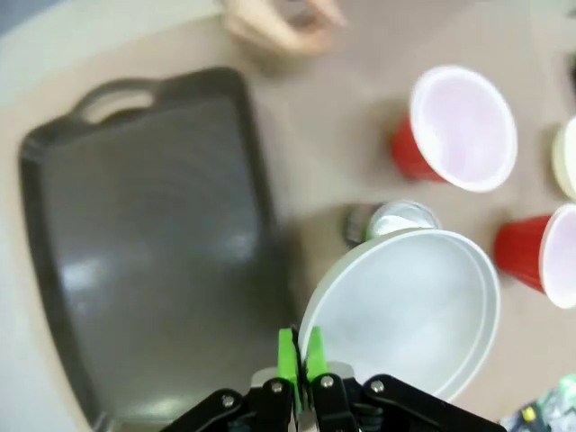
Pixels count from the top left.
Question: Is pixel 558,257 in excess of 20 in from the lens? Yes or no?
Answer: No.

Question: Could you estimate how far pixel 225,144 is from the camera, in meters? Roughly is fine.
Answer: Approx. 0.32 m.

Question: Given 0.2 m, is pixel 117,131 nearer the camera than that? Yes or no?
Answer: No.

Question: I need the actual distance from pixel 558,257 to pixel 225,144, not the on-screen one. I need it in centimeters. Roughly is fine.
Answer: Approx. 34 cm.

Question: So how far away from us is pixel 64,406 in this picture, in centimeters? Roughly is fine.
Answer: Approx. 32 cm.

